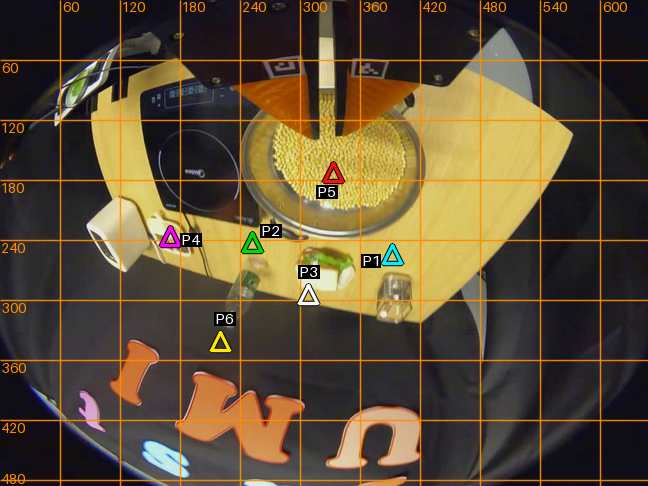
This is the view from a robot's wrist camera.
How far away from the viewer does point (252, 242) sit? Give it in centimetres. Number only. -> 53.5
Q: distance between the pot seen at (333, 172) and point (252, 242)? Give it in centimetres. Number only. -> 29.6
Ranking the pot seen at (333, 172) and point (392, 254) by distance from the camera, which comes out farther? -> point (392, 254)
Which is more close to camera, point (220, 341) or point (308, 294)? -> point (220, 341)
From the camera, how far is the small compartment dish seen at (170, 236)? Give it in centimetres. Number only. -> 52.8
